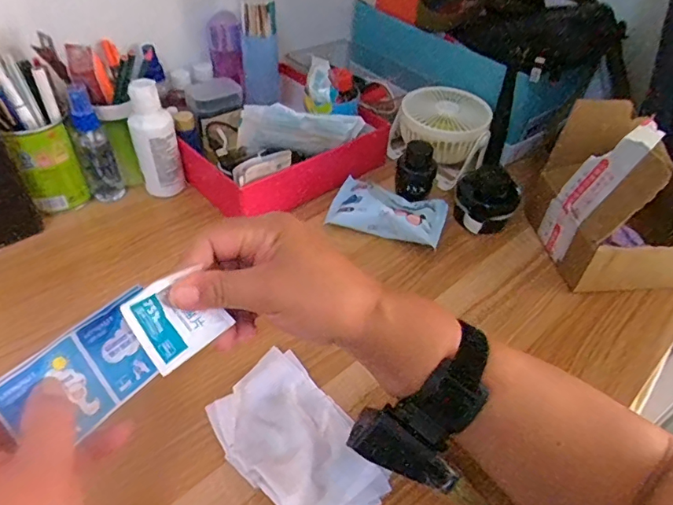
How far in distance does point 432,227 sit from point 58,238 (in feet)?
1.280

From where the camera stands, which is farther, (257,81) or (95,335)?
(257,81)

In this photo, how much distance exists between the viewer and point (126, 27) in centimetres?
55.0

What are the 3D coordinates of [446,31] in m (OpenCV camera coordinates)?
(0.141, -0.283, 0.620)

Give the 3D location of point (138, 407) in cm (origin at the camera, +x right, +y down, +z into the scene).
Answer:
(-14.9, 11.8, 37.6)

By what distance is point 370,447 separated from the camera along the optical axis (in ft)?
1.022

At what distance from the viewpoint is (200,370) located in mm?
398

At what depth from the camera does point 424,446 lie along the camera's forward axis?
31.0 cm

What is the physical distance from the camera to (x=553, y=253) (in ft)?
1.688

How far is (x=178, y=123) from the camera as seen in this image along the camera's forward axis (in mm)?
544

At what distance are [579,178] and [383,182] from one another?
22.2cm

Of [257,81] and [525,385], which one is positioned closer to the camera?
[525,385]

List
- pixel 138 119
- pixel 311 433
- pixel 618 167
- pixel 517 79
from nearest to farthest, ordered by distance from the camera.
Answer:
pixel 311 433 → pixel 618 167 → pixel 138 119 → pixel 517 79

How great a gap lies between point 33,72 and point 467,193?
444mm

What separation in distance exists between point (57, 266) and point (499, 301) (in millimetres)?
438

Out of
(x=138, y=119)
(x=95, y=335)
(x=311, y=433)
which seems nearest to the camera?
(x=95, y=335)

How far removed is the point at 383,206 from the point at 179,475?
0.310m

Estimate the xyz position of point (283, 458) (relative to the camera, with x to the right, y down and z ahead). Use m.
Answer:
(-0.037, 0.143, 0.342)

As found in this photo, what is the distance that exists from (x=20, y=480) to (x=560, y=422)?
295 millimetres

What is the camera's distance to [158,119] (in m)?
0.511

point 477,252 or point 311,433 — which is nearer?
point 311,433

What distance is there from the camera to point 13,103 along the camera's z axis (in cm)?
46.6

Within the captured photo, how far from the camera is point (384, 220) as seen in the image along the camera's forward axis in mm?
518
